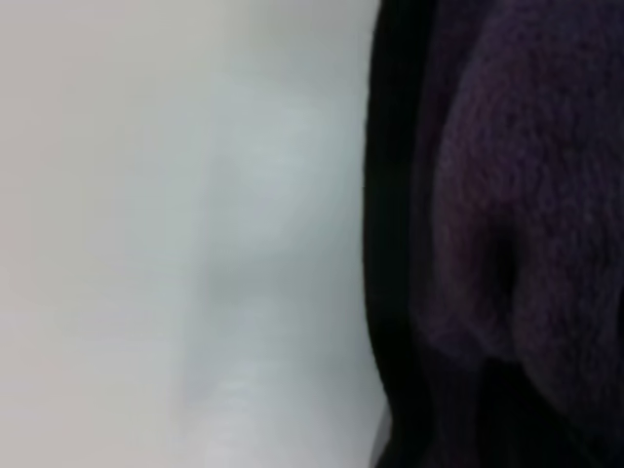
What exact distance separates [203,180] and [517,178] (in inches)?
2.40

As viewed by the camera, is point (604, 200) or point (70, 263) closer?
point (604, 200)

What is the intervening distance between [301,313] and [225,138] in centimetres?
4.0

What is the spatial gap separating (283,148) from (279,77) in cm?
1.4

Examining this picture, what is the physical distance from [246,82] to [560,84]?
0.057 m

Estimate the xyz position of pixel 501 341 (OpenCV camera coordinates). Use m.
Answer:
(0.038, 0.020, 0.117)

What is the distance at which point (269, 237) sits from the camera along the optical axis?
0.125 meters

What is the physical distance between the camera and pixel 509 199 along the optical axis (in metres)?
0.106

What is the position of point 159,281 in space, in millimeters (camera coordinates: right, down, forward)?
(-32, 9, 129)

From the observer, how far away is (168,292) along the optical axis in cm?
13.0

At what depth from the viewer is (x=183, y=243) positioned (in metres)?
0.127

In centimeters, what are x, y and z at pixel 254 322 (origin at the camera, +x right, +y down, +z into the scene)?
(-1.1, 1.8, 13.1)

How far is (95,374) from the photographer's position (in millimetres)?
136

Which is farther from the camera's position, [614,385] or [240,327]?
[240,327]

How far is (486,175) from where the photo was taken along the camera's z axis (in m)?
0.108

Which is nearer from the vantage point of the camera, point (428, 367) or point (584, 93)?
point (584, 93)

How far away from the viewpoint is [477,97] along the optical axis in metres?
0.108

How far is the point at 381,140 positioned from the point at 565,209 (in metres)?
0.037

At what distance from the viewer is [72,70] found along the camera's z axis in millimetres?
117

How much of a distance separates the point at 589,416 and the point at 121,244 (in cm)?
9.7

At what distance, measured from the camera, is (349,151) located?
121 mm
